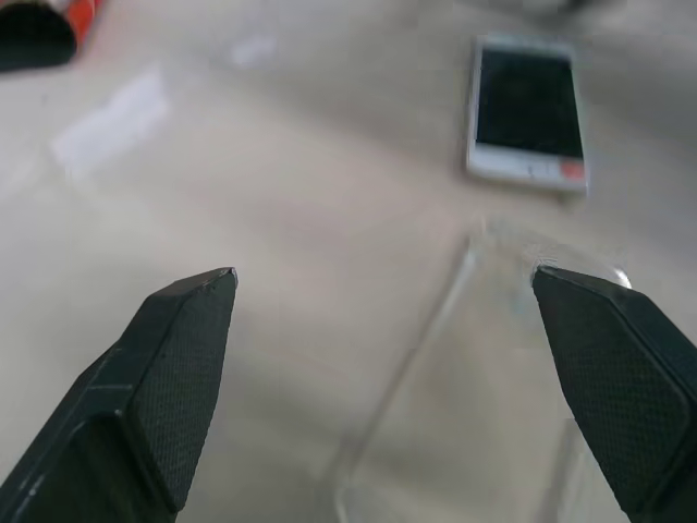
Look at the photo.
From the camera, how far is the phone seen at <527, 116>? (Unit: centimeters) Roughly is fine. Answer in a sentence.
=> The camera sees the phone seen at <527, 116> at a depth of 21 centimeters.
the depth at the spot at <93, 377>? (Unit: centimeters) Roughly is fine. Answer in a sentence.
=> From the viewpoint of this photo, the spot at <93, 377> is 6 centimeters away.
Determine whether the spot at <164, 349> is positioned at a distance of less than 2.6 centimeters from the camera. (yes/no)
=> No.
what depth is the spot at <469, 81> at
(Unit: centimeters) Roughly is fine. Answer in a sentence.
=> The distance between the lens and the spot at <469, 81> is 23 centimeters.
